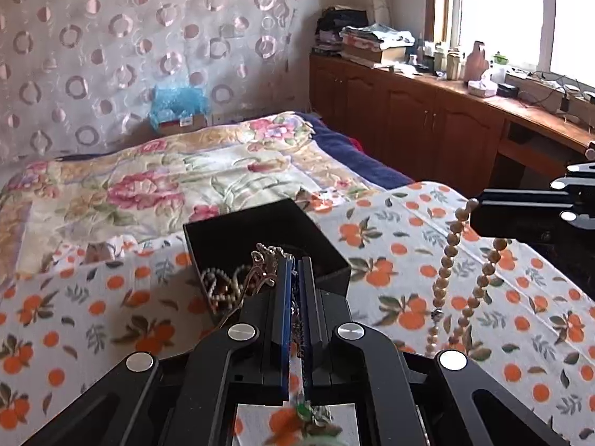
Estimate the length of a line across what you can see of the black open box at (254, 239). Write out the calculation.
True span ≈ 16.1 cm
Edges: (183, 230), (338, 250)
Span in the image = √((338 - 183)² + (250 - 230)²) = 156 px
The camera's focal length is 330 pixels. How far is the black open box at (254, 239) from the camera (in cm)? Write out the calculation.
Distance = focal length × true span / span in the image = 330 × 16.1 / 156 = 34.1 cm
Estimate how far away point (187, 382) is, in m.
0.059
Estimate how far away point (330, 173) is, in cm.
115.2
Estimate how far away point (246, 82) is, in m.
2.118
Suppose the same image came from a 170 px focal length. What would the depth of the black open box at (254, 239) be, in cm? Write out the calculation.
Distance = focal length × true span / span in the image = 170 × 16.1 / 156 = 17.5 cm
